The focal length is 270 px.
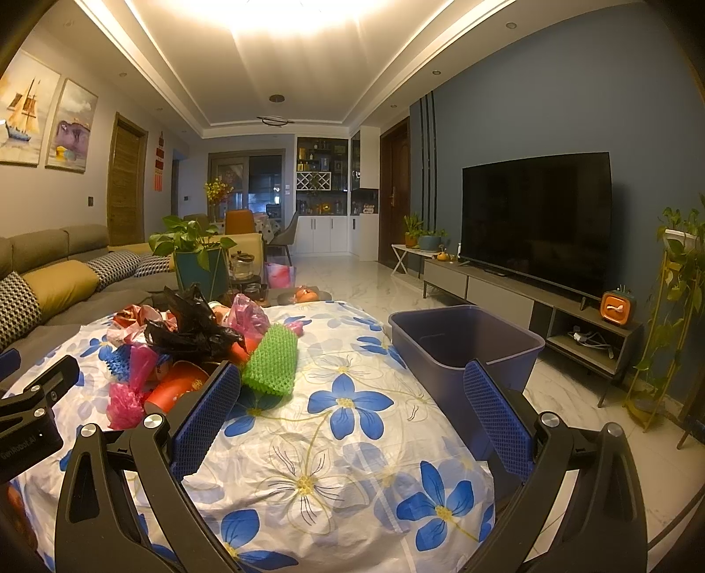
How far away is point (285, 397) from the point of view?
1.053 feet

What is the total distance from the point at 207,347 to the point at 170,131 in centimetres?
490.9

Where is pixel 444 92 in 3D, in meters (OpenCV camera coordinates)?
(1.075, -2.285, 2.434)

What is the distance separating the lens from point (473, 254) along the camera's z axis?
221.9cm

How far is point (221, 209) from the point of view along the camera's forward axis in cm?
422.1

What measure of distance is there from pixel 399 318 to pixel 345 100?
14.027 feet

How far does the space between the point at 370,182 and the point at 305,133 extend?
1664 millimetres

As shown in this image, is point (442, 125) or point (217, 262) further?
point (442, 125)

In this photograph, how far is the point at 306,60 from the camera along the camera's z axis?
2.32 m

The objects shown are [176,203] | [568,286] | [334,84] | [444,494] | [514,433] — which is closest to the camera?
[514,433]

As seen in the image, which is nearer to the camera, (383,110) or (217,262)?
(217,262)

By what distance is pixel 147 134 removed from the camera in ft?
8.28

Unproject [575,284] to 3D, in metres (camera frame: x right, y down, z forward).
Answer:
(1.346, -0.027, 1.242)

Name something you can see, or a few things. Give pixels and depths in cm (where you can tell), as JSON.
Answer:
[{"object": "purple bin", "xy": [463, 341], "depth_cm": 58.2}, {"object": "plant stand", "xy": [656, 311]}, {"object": "TV", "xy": [536, 225], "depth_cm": 151.7}]

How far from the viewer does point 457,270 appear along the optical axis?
212.5 centimetres

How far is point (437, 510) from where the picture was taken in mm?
190

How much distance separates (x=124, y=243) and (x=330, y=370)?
348.1 cm

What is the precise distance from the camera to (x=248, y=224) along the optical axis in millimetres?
3193
